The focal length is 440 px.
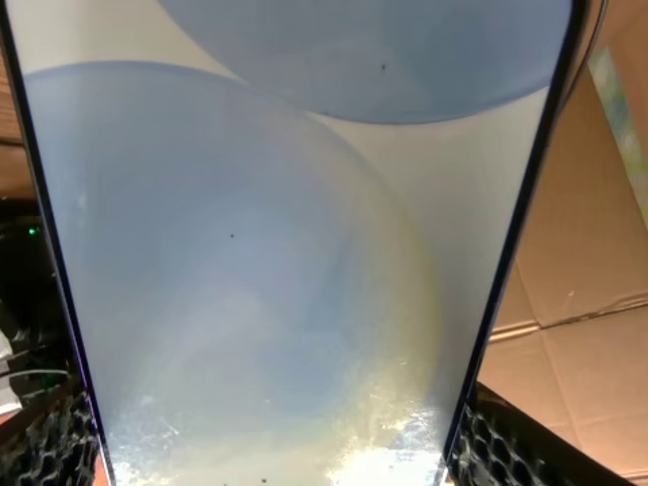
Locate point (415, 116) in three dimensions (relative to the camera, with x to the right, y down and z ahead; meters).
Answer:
(0.012, -0.017, 0.062)

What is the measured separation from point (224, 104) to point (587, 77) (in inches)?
38.08

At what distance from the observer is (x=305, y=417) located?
8.5cm

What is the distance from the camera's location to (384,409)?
0.085 meters

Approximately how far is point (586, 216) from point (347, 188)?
92.4cm

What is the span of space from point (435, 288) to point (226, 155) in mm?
40

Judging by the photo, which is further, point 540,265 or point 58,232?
point 540,265

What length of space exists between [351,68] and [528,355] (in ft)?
3.128

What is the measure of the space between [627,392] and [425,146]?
1005 millimetres

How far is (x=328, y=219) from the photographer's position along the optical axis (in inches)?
2.68

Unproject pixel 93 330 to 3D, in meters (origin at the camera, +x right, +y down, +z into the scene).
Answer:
(-0.041, 0.016, 0.075)

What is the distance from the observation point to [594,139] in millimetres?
846

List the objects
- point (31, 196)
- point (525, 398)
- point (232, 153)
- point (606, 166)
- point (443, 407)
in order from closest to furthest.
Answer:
point (232, 153) → point (443, 407) → point (31, 196) → point (606, 166) → point (525, 398)

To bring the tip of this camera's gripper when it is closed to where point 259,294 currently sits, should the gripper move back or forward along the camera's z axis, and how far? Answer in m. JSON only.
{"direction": "back", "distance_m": 0.021}

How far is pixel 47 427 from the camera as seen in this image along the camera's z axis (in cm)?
6.8

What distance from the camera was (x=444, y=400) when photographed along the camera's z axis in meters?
0.085

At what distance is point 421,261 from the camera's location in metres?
0.072

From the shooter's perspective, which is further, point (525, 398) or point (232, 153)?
point (525, 398)

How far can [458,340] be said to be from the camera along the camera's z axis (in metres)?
0.079

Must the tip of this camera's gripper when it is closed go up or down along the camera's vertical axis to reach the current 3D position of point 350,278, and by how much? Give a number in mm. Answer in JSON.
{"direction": "up", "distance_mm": 28}

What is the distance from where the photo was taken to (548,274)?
875mm

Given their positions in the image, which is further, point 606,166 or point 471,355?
point 606,166

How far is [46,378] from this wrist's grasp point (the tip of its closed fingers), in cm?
43.3

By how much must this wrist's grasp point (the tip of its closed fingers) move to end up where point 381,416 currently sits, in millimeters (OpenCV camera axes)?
(21, 0, -9)

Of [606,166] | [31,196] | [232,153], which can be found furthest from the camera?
[606,166]

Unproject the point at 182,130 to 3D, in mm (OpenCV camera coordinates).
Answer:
(-20, -16, 62)

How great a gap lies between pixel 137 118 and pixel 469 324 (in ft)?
0.207
